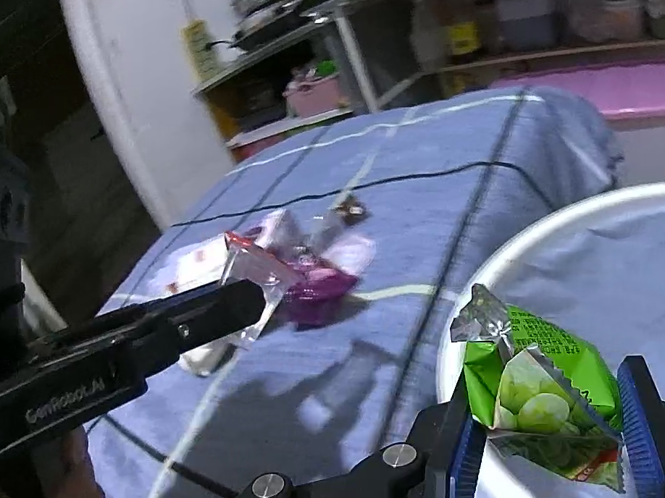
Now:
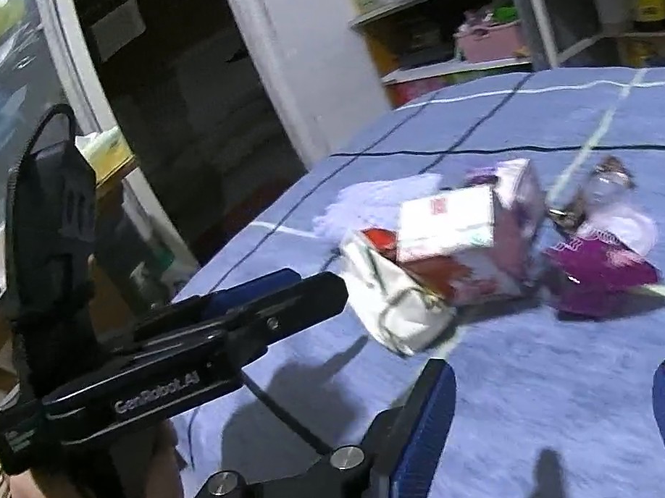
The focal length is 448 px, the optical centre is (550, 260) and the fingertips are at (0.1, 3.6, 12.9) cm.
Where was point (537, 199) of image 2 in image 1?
[291, 240]
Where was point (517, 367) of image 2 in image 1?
[268, 371]
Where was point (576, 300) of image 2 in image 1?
[298, 314]
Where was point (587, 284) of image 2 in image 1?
[297, 299]
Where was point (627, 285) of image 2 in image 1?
[327, 295]
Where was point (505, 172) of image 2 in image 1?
[271, 223]
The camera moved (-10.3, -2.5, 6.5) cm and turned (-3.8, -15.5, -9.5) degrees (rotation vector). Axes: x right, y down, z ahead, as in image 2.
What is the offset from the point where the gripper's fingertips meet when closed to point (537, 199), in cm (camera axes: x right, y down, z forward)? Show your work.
In image 1: (291, 240)
Lens distortion: too large to triangulate
Depth by eye ≈ 30.8 cm
Right of the camera = (x - centre x) · depth / focal length = (537 - 550) · 30.8 / 448 = -0.9 cm
Down from the camera = (y - centre y) · depth / focal length = (199 - 260) · 30.8 / 448 = -4.2 cm
Offset = (right, down, depth) - fingertips = (-0.9, -4.2, 30.8) - (0.1, 3.6, 12.9) = (-1.0, -7.8, 17.9) cm
Is that point where the fingertips would close? no
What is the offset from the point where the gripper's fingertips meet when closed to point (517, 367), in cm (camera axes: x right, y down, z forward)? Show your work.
In image 1: (268, 371)
Lens distortion: too large to triangulate
Depth by eye ≈ 22.0 cm
Right of the camera = (x - centre x) · depth / focal length = (517 - 550) · 22.0 / 448 = -1.6 cm
Down from the camera = (y - centre y) · depth / focal length = (367 - 260) · 22.0 / 448 = 5.3 cm
Offset = (right, down, depth) - fingertips = (-1.6, 5.3, 22.0) - (0.1, 3.6, 12.9) = (-1.7, 1.7, 9.1) cm
Is that point where the fingertips would close? no
